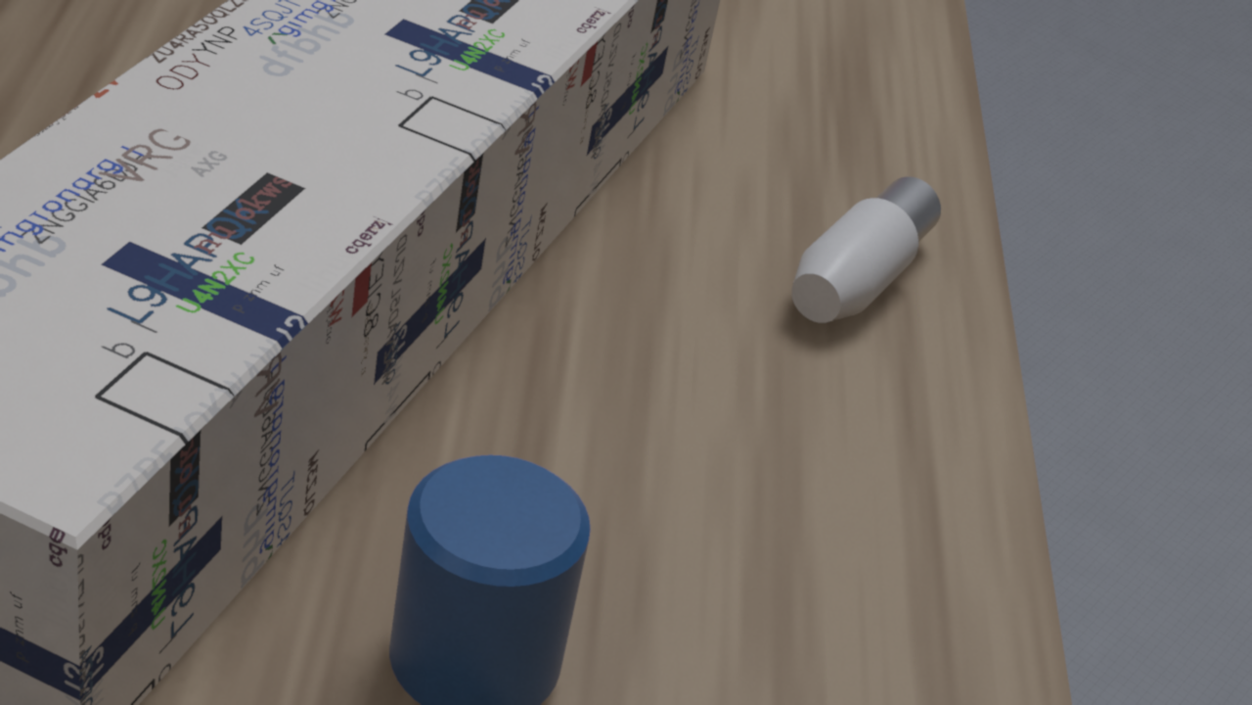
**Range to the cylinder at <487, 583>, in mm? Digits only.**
224

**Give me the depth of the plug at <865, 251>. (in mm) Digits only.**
311

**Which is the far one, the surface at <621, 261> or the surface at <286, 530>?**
surface at <621, 261>

